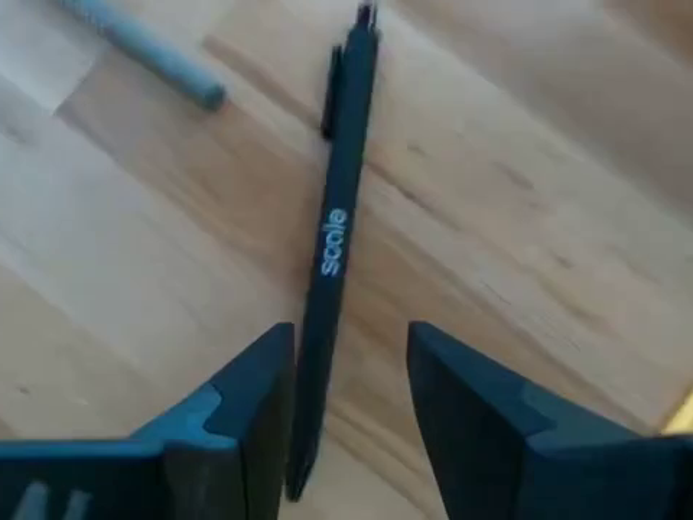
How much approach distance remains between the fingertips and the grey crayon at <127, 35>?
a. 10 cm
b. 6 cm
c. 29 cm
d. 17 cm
b. 6 cm
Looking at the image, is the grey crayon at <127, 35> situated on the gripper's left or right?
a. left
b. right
a. left
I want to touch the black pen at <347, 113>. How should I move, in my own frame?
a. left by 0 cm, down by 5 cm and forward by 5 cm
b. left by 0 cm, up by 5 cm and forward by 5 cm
b. left by 0 cm, up by 5 cm and forward by 5 cm
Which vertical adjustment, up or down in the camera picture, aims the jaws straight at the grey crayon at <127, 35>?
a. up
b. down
a. up
